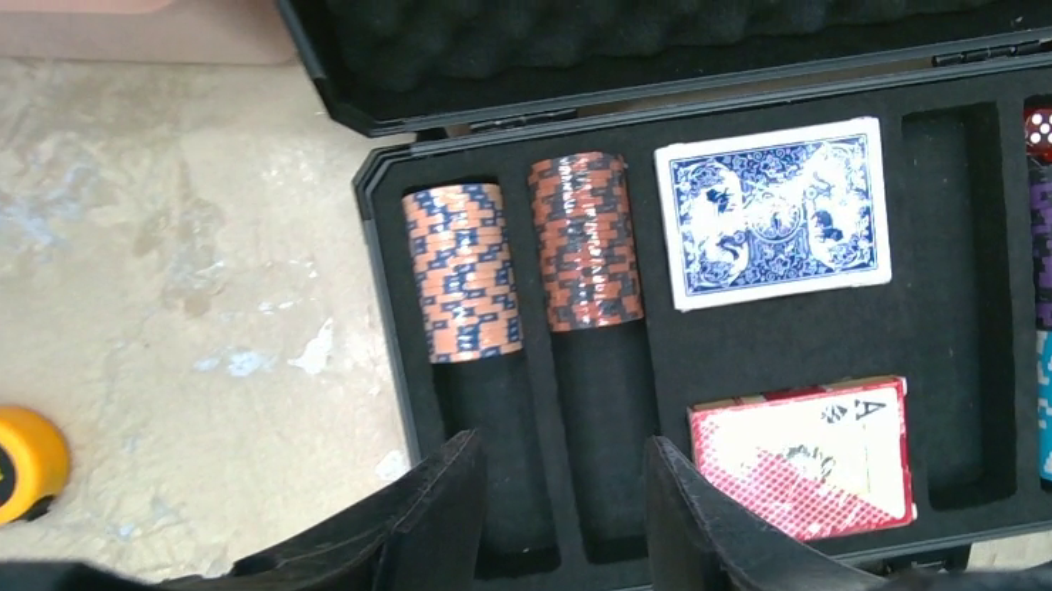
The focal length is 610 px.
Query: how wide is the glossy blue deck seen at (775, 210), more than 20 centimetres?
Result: no
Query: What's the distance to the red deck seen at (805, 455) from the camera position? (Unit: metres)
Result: 0.258 metres
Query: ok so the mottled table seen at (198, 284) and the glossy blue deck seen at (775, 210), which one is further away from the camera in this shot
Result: the mottled table
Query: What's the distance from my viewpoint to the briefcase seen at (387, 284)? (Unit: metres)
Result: 0.253 metres
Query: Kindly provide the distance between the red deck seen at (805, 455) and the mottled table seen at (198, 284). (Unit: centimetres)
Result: 29.9 centimetres
